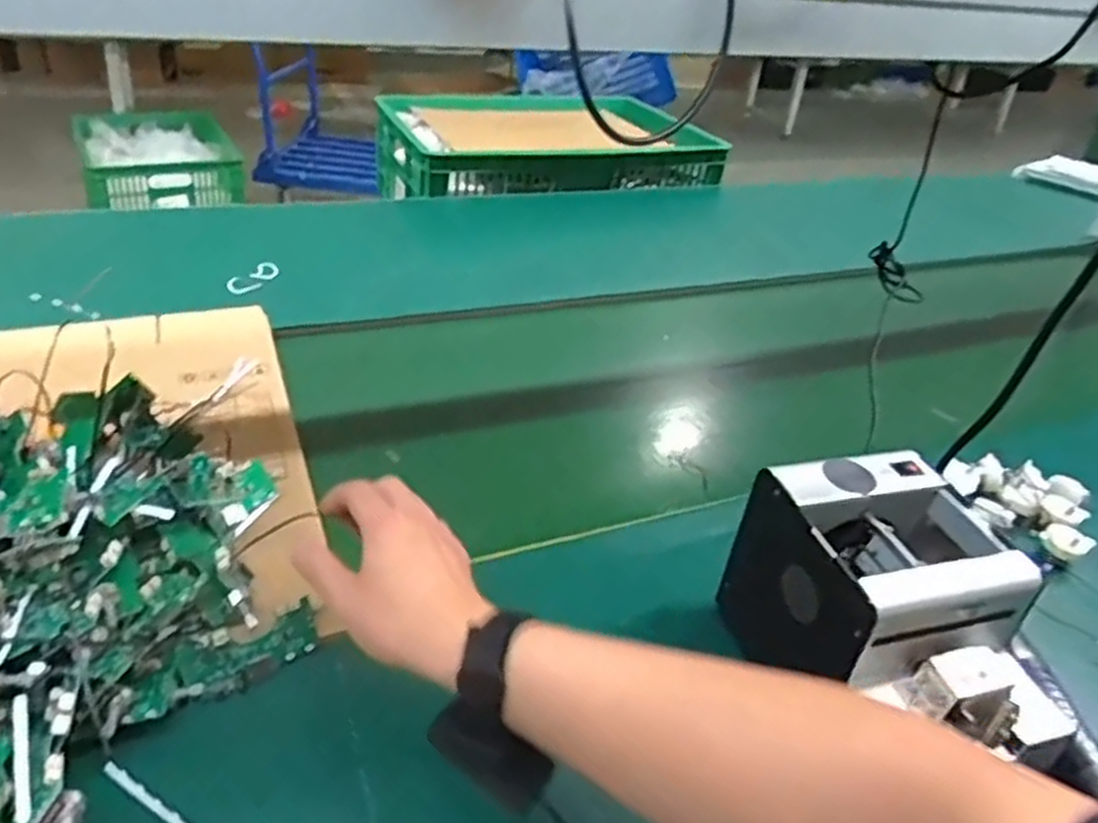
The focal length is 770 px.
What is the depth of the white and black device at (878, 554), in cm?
52.3
